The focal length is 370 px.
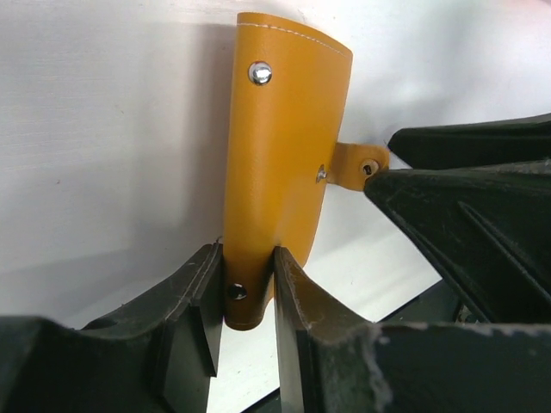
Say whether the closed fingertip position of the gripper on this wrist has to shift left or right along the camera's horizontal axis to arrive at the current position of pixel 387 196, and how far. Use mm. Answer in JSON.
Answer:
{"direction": "right", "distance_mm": 58}

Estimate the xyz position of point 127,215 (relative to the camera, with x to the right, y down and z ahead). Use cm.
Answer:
(-5.3, 0.3, 13.2)

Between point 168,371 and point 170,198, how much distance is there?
85mm

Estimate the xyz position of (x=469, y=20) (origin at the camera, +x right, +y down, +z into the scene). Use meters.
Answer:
(0.118, -0.113, 0.231)

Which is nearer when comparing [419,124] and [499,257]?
[499,257]

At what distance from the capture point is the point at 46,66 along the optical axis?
100 millimetres

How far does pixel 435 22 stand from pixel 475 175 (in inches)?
4.43

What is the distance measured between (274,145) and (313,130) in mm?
28

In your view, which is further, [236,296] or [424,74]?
[424,74]

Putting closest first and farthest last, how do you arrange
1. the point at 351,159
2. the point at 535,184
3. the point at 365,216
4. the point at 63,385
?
the point at 63,385 → the point at 535,184 → the point at 351,159 → the point at 365,216

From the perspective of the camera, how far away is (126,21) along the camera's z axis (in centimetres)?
10.9

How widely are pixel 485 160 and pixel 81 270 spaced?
194 millimetres

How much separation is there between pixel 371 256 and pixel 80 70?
21.2cm

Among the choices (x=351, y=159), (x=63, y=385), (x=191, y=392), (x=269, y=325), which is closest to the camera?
(x=63, y=385)

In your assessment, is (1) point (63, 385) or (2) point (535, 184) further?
(2) point (535, 184)

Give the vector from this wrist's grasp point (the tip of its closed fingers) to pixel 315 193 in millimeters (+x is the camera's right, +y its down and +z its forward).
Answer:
(28, -24, 17)

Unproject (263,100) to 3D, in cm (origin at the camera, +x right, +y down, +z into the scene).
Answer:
(-0.4, -3.2, 11.4)

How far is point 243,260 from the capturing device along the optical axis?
0.130 m

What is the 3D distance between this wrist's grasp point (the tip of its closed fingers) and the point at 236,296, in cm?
2.0

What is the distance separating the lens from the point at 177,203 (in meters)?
0.144

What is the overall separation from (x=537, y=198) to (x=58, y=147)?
15.8cm

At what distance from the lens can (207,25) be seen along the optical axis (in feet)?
0.413

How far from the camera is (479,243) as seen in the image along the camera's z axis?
0.476 ft

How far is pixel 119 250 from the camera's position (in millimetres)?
135

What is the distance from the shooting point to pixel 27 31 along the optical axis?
0.310ft

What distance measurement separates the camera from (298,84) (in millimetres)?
123

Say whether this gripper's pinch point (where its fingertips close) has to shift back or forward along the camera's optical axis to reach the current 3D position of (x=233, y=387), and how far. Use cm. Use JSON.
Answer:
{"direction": "forward", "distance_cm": 6.5}
